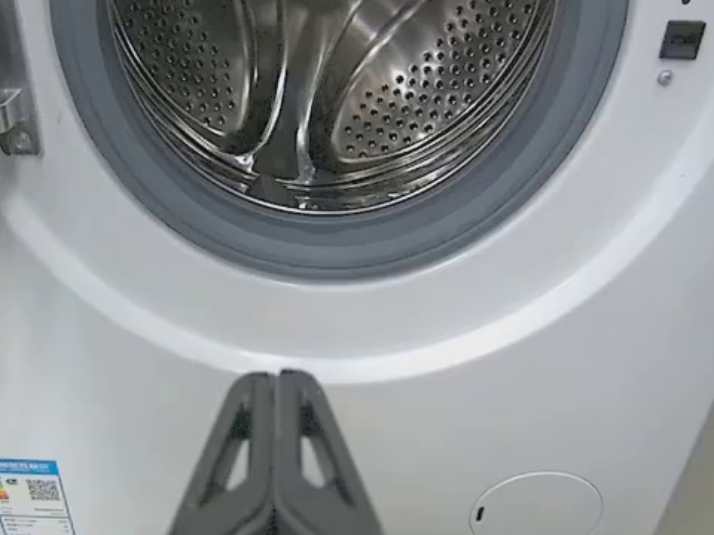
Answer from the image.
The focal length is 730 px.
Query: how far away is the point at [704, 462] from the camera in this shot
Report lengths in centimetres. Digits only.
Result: 83.5
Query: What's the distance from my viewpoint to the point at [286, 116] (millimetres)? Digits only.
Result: 851
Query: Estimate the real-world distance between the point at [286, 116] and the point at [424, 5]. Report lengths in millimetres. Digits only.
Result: 189
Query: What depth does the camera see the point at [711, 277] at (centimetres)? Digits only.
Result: 51.6
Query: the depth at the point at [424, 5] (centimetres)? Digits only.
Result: 80.3
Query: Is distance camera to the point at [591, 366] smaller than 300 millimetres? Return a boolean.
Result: False
